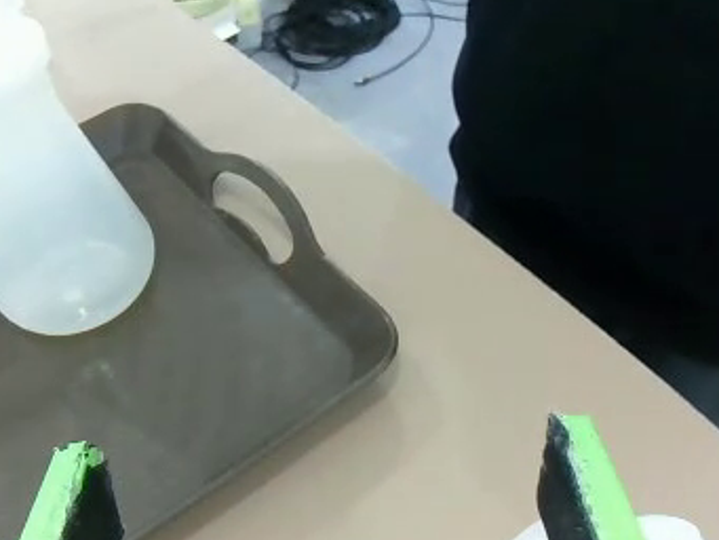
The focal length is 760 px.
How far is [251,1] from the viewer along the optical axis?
1989 mm

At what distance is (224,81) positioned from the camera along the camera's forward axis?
581mm

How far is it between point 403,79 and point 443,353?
1.700 meters

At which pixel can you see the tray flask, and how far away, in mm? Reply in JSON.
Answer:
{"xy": [49, 201], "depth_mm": 362}

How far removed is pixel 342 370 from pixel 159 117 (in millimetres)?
229

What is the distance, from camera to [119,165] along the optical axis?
0.515m

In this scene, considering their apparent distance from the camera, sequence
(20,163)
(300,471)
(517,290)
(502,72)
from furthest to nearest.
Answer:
(502,72) > (517,290) > (300,471) > (20,163)

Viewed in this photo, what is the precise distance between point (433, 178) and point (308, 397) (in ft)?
4.656

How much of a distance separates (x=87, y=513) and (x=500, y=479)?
0.950 feet

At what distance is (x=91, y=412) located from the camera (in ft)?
1.280

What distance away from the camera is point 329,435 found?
39.0 cm

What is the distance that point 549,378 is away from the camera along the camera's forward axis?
41.2 cm

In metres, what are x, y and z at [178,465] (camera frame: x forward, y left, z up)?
(0.373, 0.092, -0.099)

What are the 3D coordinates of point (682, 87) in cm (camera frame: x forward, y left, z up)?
(40.9, -18.8, 10.5)

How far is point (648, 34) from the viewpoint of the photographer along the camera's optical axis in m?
0.406

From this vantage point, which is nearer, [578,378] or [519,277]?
[578,378]

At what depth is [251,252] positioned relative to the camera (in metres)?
0.463

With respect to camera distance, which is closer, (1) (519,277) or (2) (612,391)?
(2) (612,391)
